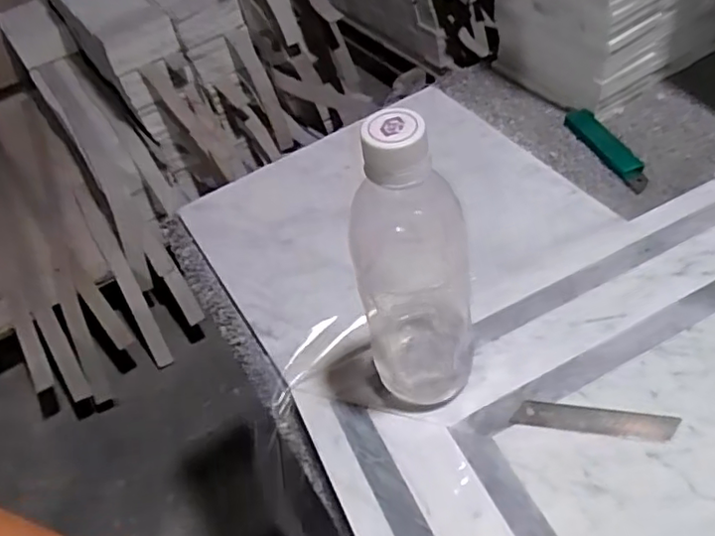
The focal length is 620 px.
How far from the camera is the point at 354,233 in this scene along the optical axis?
329 mm

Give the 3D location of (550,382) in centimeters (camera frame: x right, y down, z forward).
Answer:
(13.1, 7.8, 41.2)

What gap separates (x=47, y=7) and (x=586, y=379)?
6.806 ft

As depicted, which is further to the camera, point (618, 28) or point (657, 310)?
point (618, 28)

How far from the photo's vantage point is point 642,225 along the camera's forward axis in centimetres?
49.4

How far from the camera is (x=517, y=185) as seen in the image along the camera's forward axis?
0.557 m

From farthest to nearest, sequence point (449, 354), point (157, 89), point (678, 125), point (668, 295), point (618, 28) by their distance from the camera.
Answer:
point (157, 89)
point (678, 125)
point (618, 28)
point (668, 295)
point (449, 354)

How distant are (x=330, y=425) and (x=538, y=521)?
0.145 metres

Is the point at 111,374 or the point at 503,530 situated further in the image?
the point at 111,374

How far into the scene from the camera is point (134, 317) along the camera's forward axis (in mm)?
1556

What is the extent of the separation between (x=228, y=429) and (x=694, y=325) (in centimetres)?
116.8

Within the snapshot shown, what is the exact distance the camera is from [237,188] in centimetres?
63.4

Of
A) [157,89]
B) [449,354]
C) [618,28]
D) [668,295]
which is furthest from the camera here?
[157,89]

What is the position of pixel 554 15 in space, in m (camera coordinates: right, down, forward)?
(0.196, -0.251, 0.597)

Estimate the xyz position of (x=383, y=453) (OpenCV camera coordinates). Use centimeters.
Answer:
(1.7, 11.8, 39.9)

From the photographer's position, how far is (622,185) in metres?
0.553

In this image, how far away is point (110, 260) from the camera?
1.571 m

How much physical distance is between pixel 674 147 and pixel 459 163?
0.692 feet

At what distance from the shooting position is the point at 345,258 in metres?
0.526

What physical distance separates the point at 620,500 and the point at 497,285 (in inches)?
7.20

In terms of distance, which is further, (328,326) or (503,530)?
(328,326)

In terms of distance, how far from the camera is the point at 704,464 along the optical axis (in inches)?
14.08

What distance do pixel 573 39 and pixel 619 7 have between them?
0.190 ft
